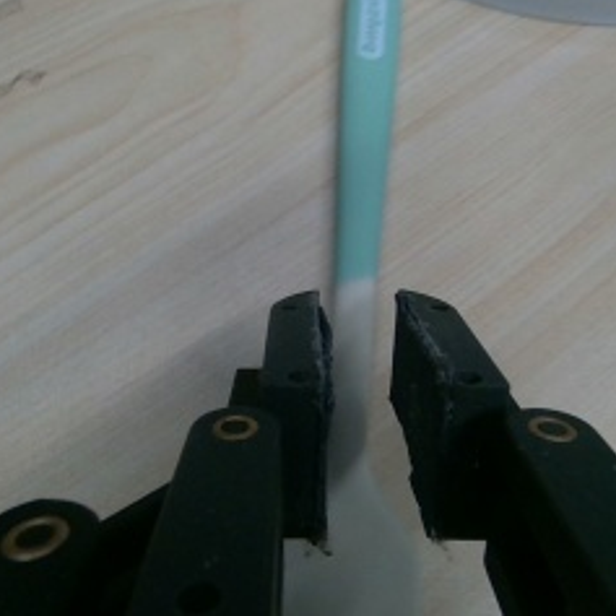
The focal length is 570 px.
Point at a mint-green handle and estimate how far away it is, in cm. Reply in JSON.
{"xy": [372, 126], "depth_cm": 14.6}
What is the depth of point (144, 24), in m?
0.158
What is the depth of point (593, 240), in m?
0.140
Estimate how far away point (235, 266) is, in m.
0.134
